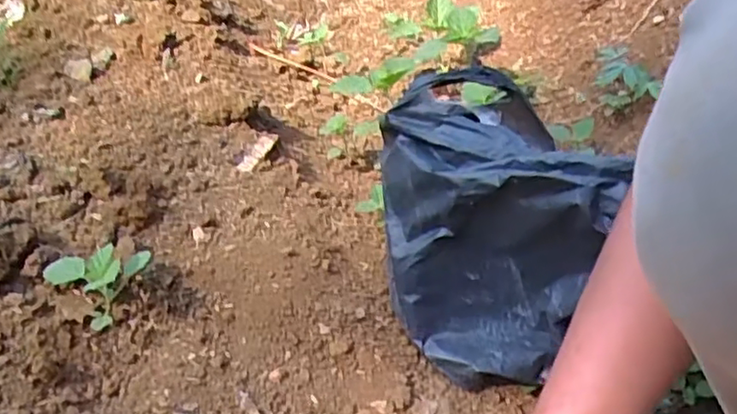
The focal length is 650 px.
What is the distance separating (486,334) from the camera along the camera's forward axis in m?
0.527

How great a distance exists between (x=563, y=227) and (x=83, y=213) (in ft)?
1.342

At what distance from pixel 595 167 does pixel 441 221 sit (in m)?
0.118

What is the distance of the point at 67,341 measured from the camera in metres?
0.498

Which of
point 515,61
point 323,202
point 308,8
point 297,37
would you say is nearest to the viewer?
point 323,202

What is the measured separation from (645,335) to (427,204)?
0.209 m

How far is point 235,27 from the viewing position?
1035 millimetres

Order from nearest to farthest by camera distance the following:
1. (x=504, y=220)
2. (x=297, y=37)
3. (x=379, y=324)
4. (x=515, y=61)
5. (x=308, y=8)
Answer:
(x=504, y=220), (x=379, y=324), (x=515, y=61), (x=297, y=37), (x=308, y=8)

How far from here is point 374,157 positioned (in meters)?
0.827

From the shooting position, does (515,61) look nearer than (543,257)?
No

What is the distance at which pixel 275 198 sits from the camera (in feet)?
2.074

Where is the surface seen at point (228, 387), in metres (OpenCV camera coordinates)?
(-0.104, 0.135, 0.482)

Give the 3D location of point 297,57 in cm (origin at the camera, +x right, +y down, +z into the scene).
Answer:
(-11.3, -23.6, 102.5)

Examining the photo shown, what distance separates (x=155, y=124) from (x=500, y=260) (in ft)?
1.349

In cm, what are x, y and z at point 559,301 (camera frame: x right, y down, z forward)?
(14.9, 7.4, 50.5)

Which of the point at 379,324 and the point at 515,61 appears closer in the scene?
the point at 379,324

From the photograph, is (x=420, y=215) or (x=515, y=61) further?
(x=515, y=61)

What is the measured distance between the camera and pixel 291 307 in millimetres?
526

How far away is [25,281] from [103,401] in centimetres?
11.4

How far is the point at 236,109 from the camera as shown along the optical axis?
0.707 meters

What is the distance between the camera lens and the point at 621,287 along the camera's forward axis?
0.339 meters

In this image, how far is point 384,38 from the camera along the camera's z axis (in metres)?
1.050

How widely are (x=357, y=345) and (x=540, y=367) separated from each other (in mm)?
146
